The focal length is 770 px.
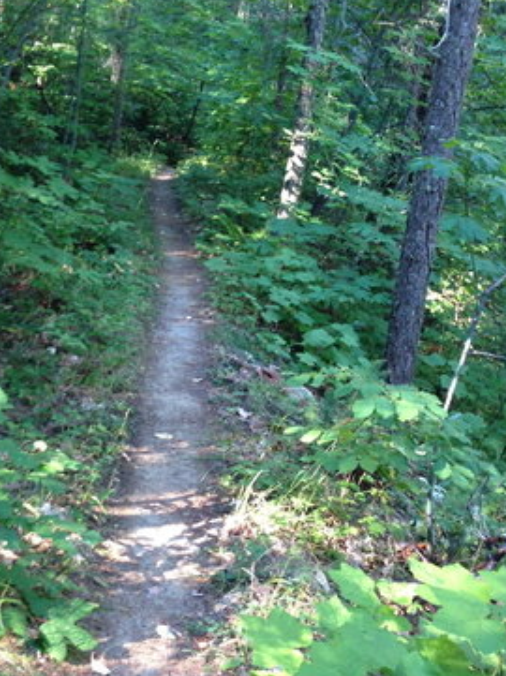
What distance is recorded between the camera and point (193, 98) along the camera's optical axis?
2124cm

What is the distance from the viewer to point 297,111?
1163 centimetres

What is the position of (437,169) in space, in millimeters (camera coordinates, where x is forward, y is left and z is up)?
(6580, -1552, 1428)

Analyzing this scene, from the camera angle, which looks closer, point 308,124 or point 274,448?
point 274,448

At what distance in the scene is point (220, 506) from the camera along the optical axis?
5.48 metres

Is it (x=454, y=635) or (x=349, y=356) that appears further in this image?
(x=349, y=356)

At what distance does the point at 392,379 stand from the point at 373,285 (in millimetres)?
2274

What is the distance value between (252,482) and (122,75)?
1172 centimetres

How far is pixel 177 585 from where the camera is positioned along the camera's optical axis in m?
4.65

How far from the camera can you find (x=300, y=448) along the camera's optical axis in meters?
6.29

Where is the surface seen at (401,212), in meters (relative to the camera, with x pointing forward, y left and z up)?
(9.82, -1.87, 1.59)

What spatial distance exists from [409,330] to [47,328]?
3799 millimetres

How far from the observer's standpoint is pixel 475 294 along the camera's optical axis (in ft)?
31.1

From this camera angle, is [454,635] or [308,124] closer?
[454,635]

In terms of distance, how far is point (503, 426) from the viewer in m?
8.82

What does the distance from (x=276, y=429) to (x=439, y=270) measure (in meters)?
5.06

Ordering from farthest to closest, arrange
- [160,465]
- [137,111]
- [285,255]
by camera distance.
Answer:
[137,111] > [285,255] > [160,465]

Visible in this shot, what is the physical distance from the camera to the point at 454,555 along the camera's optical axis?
5135 millimetres

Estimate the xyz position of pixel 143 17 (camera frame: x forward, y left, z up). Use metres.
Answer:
(13.16, 1.91, 5.60)

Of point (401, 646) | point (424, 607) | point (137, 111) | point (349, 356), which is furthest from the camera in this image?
point (137, 111)

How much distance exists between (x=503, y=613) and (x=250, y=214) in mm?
11949

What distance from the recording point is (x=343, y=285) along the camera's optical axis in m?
10.3

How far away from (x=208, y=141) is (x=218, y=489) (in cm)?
1332
